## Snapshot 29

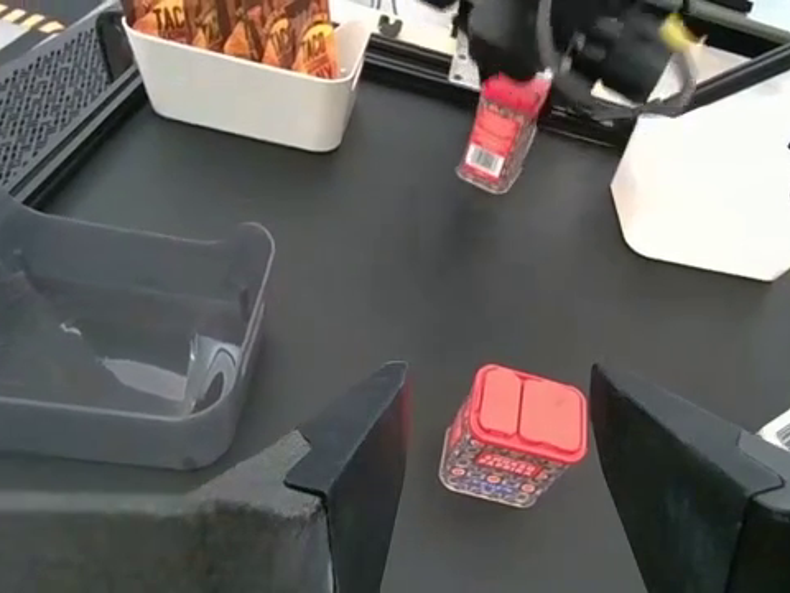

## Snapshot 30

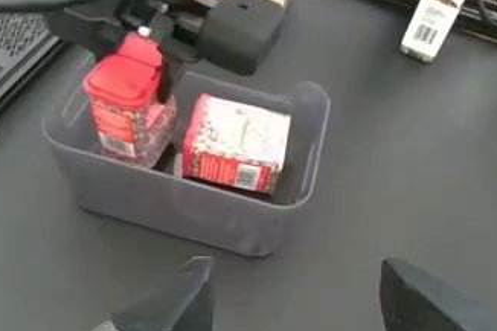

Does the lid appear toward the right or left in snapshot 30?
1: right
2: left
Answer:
2: left
